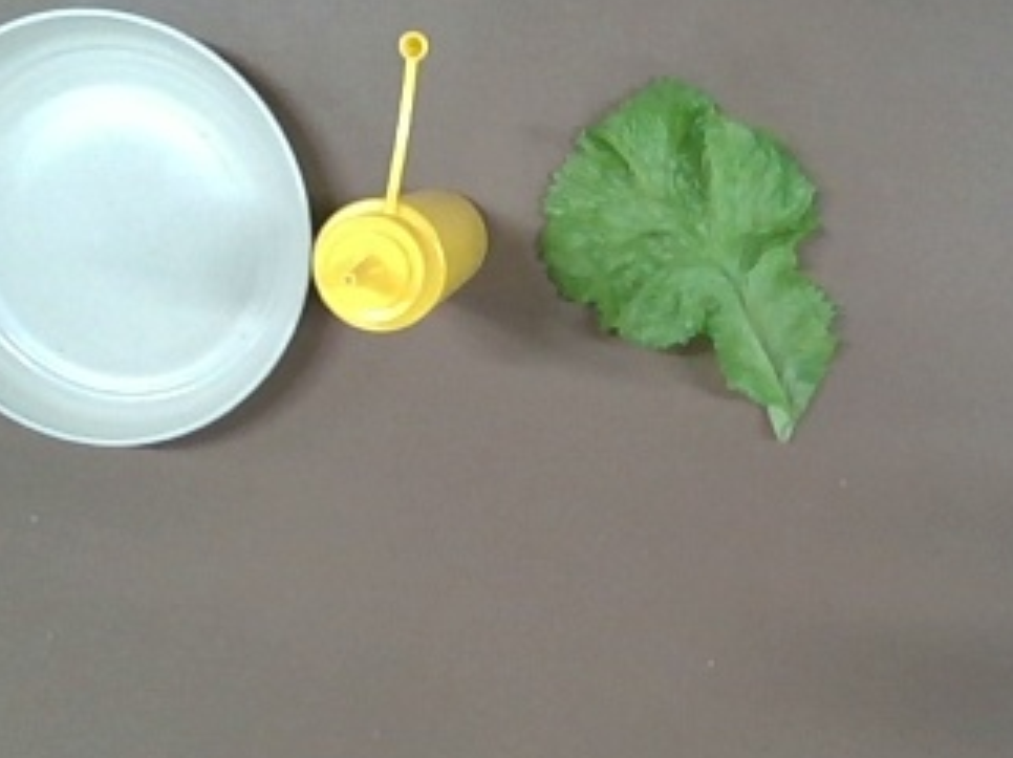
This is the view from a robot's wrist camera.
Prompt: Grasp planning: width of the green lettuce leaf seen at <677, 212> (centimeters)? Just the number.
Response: 14.3

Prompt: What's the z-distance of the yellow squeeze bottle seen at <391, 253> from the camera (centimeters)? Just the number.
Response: 42.1

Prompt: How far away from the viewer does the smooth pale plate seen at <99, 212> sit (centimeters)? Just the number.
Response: 57.0

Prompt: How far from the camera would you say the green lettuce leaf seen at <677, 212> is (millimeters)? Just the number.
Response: 553

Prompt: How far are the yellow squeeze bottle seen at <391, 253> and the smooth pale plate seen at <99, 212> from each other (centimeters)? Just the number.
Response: 22.4

